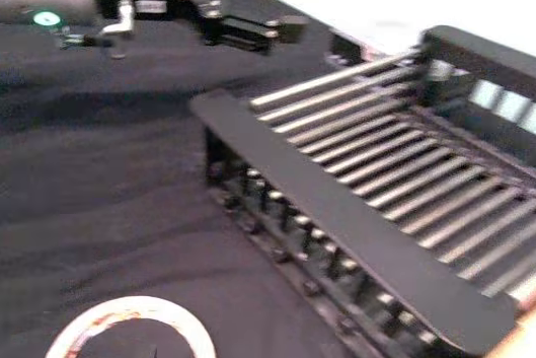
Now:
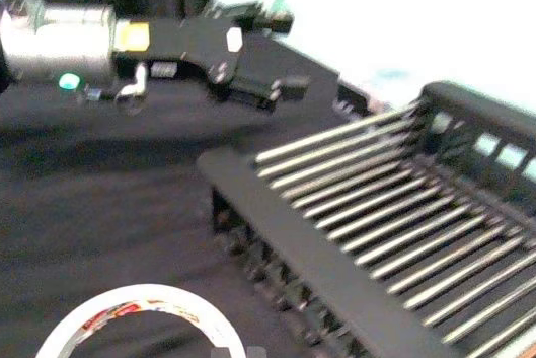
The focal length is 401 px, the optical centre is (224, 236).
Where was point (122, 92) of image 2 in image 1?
[106, 30]
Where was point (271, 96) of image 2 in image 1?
[268, 34]
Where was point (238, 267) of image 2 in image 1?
[234, 220]
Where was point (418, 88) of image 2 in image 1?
[417, 33]
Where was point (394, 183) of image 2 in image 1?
[393, 134]
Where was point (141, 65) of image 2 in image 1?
[126, 1]
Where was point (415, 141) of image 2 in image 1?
[413, 92]
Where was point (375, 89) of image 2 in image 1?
[369, 41]
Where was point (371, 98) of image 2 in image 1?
[366, 49]
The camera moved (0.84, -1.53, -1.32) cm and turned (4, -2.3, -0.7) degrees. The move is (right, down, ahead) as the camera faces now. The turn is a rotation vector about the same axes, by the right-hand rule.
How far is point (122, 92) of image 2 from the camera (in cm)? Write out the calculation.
Match in image 1: (106, 30)
Lens distortion: small
Corrected for the turn = (106, 30) rotated by (-4, 2.3, 0.7) degrees = (129, 65)
Disparity in y = 65 - 92 = -27 px
Pixels from centre = 65 - 236 = -171 px
Depth = (focal length · move down - pixels from centre · move ahead) / disparity = (401 · (-1.53) - (-171) · (-1.32)) / (-27) = (-613.53 - 225.72) / (-27) = -839.25 / (-27) = 31.1 cm
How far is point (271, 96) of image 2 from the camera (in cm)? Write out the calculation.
Match in image 1: (268, 34)
Lens distortion: small
Corrected for the turn = (268, 34) rotated by (-4, 2.3, 0.7) degrees = (285, 68)
Disparity in y = 68 - 96 = -28 px
Pixels from centre = 68 - 236 = -168 px
Depth = (focal length · move down - pixels from centre · move ahead) / disparity = (401 · (-1.53) - (-168) · (-1.32)) / (-28) = (-613.53 - 221.76) / (-28) = -835.29 / (-28) = 29.8 cm
